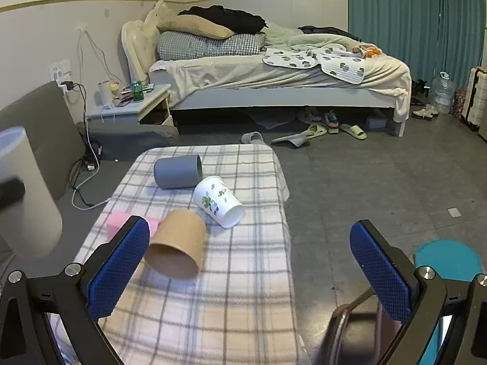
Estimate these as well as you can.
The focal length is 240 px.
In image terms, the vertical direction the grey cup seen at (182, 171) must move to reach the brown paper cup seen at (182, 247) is down.
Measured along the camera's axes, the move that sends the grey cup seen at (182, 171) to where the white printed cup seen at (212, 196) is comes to 3.0 inches right, 1.4 inches down and 3.2 inches back.
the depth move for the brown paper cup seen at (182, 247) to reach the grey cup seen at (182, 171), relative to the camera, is farther
